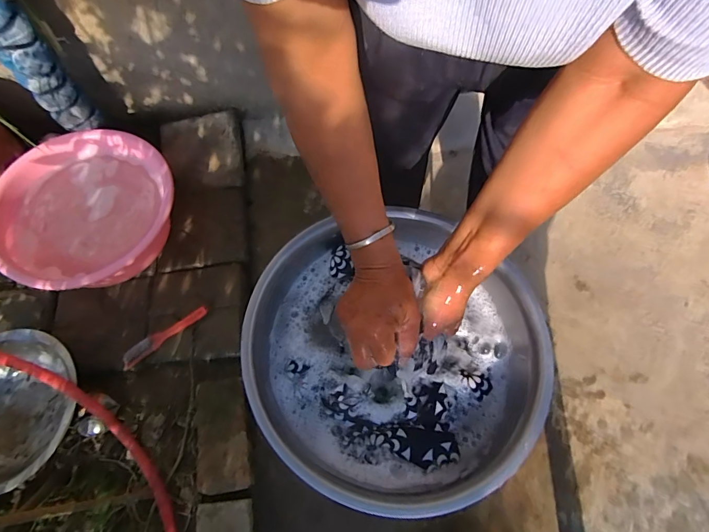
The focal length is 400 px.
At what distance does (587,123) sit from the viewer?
0.33 m

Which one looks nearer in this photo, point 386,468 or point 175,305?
point 386,468

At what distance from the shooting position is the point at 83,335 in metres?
0.98

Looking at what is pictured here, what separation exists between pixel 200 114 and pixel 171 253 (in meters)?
0.45

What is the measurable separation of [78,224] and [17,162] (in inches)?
8.80

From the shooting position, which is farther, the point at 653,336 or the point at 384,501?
the point at 653,336

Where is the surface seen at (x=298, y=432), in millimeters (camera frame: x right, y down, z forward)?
(-70, 204, 489)

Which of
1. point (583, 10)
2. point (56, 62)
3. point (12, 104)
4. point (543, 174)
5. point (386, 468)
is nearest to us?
point (583, 10)

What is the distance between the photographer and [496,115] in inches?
24.33

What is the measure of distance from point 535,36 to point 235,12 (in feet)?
3.03

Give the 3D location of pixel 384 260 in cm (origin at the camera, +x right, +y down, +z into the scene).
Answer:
(3.0, -0.6, 42.8)

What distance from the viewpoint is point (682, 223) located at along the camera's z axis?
1.17 m

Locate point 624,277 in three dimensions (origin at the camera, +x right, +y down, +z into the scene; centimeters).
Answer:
(70.0, 3.1, 111.1)

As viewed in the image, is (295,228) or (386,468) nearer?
(386,468)

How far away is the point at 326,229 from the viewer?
1.792 ft

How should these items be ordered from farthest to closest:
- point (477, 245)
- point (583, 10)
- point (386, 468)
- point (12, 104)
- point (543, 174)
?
point (12, 104), point (386, 468), point (477, 245), point (543, 174), point (583, 10)

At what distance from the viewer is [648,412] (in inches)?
38.26

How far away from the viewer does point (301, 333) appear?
0.54 m

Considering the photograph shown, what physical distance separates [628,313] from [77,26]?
151.6 centimetres

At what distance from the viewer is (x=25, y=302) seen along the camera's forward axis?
3.219 feet

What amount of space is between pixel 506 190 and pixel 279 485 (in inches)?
31.59

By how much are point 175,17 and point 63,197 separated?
0.54 meters

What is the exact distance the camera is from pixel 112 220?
3.184 ft
